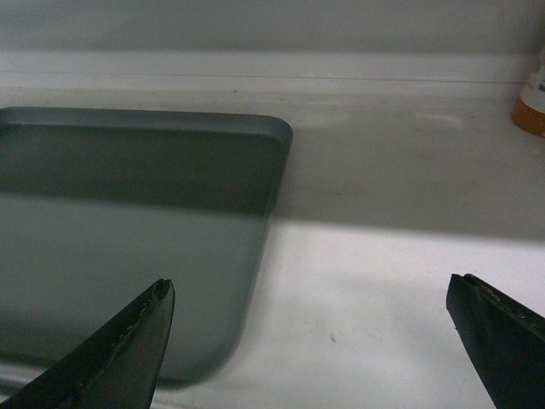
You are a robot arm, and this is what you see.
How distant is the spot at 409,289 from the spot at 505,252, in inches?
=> 3.1
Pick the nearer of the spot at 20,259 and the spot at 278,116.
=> spot at 20,259
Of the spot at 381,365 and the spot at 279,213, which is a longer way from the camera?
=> spot at 279,213
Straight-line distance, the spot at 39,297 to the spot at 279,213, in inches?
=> 6.9
